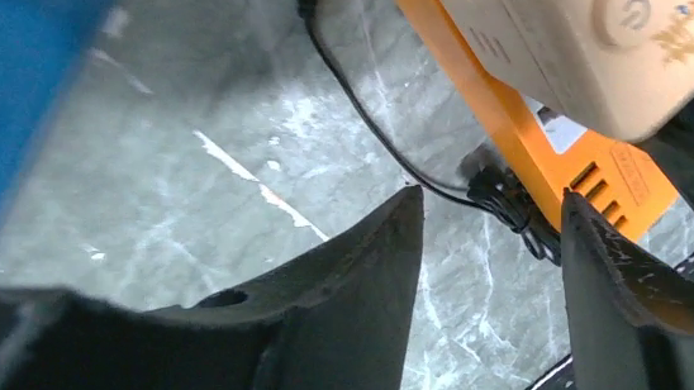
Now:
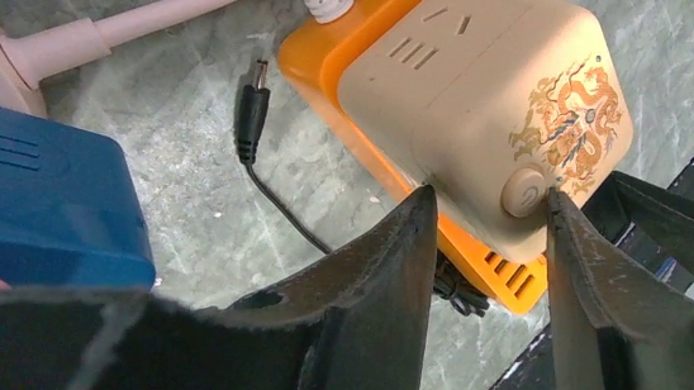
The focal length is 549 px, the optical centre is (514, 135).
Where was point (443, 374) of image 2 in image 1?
[547, 306]
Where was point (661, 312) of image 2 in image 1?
on the gripper
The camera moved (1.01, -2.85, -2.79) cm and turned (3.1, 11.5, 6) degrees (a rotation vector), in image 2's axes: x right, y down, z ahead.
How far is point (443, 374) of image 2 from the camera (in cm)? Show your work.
In image 1: (547, 306)
Lens distortion: small
Corrected for the turn = (547, 306) rotated by (-3.1, -11.5, -6) degrees = (456, 341)
Disparity in y = 341 - 374 = -33 px
Pixels from centre = 341 - 135 = 206 px
Depth = (focal length * move down - pixels from centre * move ahead) / disparity = (549 * (-2.85) - 206 * (-2.79)) / (-33) = (-1564.65 - (-574.74)) / (-33) = -989.91 / (-33) = 30.0 cm
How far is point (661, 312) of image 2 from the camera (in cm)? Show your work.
In image 1: it moves with the camera, so can't triangulate
Depth ~ 7.0 cm
